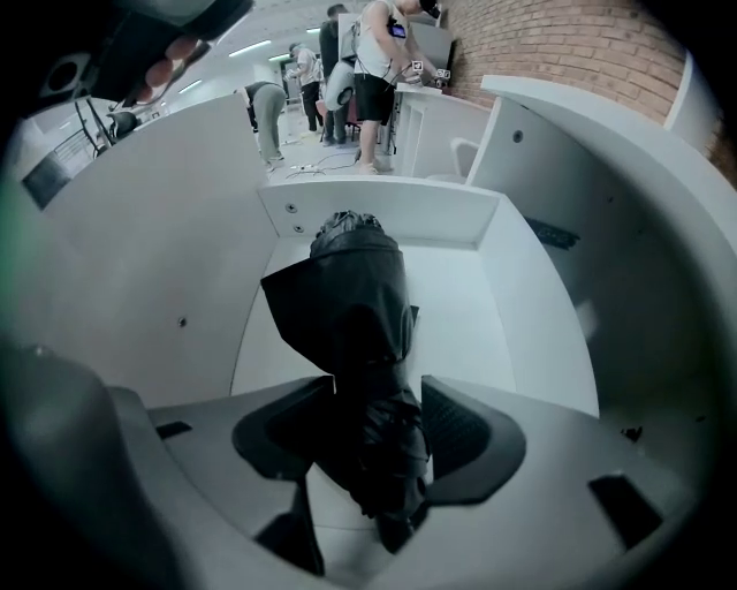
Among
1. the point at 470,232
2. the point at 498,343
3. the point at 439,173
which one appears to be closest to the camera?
the point at 498,343

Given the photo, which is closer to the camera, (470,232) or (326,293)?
(326,293)

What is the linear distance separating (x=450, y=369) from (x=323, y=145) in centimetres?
280.9

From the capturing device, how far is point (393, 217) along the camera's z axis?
0.20 meters

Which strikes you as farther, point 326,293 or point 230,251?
point 230,251

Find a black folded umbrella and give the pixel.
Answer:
(351, 300)

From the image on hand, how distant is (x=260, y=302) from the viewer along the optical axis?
17.5 cm

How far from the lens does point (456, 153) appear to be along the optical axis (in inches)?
21.68

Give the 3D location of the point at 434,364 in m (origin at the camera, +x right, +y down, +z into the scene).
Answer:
(0.057, 0.066, 0.149)

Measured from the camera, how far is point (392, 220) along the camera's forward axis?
203 mm

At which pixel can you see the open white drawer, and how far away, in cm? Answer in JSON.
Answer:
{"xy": [380, 213], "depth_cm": 19.5}

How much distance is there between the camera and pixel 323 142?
1970 mm

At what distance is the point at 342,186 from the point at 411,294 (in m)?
0.14

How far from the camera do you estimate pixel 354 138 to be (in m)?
2.01

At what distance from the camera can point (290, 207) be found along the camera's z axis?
0.601 feet

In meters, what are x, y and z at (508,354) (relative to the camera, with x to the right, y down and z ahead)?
(0.140, 0.064, 0.148)

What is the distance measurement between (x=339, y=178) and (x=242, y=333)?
0.626ft

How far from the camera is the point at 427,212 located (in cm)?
19.1

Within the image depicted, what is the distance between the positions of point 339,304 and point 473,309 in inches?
6.26
